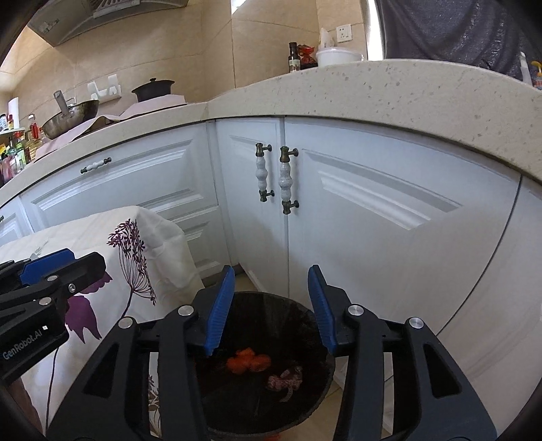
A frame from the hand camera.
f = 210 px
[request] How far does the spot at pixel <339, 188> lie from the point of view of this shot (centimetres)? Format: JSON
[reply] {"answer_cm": 26.7}
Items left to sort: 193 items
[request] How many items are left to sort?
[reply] 193 items
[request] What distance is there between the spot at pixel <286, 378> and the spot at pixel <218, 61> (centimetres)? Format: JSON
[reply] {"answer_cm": 112.1}
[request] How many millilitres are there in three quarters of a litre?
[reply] There are 750 millilitres in three quarters of a litre.
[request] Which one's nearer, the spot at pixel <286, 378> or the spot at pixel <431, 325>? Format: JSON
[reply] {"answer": "spot at pixel <431, 325>"}
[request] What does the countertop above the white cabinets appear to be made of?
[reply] The countertop appears to be made of speckled stone or a stone-like laminate.
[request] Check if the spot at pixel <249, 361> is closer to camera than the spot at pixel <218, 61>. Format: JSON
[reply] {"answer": true}
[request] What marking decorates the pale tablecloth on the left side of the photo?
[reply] Dark plant-like motifs
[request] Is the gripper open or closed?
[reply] Open
